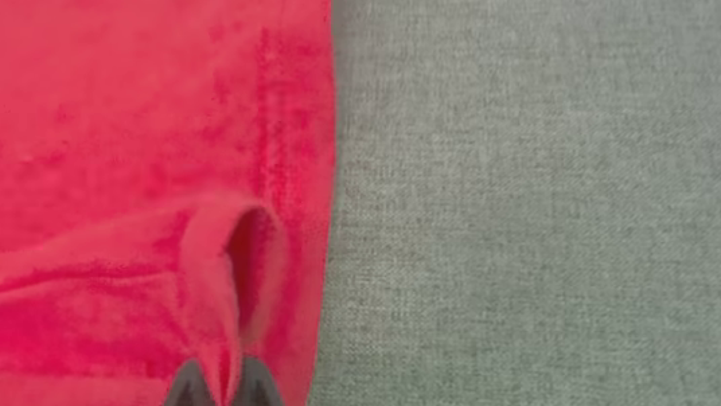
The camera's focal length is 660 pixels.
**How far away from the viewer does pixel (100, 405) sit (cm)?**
Approx. 12.7 cm

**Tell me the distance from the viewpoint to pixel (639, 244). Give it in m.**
Approx. 0.165 m

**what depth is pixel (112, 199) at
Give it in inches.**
Approx. 6.4 in

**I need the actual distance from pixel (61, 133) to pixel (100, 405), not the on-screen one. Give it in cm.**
Approx. 8.4 cm

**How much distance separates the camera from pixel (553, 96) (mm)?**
Approx. 194 mm

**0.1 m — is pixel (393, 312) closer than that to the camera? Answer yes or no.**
No

